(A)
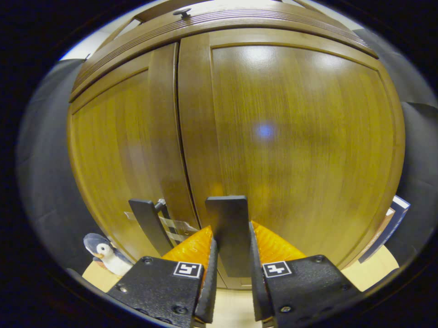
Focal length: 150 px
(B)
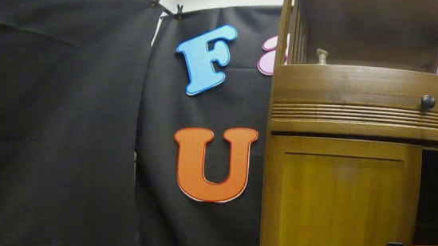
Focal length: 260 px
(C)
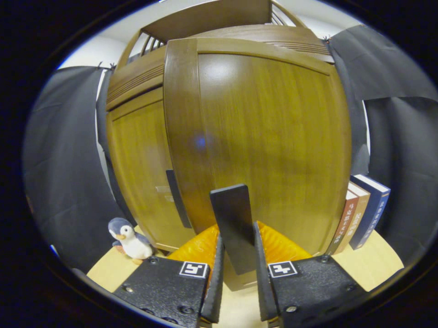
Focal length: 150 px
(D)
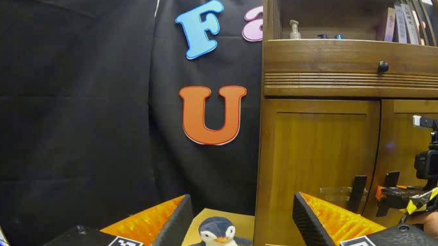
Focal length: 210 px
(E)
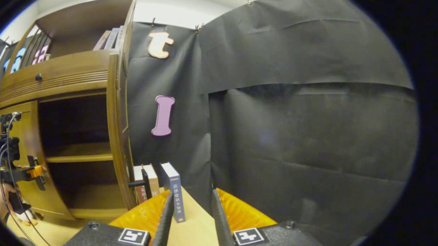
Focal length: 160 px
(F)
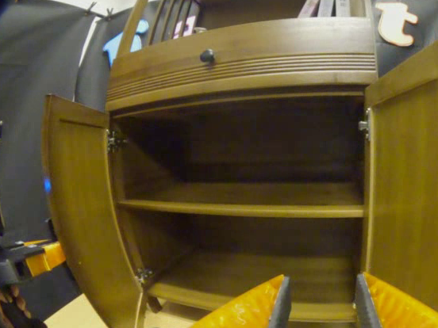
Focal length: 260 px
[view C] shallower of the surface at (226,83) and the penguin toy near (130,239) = The surface at (226,83)
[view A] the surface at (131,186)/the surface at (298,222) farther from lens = The surface at (131,186)
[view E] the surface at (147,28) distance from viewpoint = 100.2 centimetres
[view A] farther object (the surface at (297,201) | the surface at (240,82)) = The surface at (297,201)
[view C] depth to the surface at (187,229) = 33.2 centimetres
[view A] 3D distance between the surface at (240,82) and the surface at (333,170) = 12.5 centimetres
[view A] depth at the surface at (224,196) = 10.7 centimetres
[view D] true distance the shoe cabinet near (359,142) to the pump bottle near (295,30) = 56.9 centimetres
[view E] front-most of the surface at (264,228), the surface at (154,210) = The surface at (264,228)
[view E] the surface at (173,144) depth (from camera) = 113.3 centimetres
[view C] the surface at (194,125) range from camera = 13.2 centimetres
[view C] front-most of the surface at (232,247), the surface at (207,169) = The surface at (232,247)
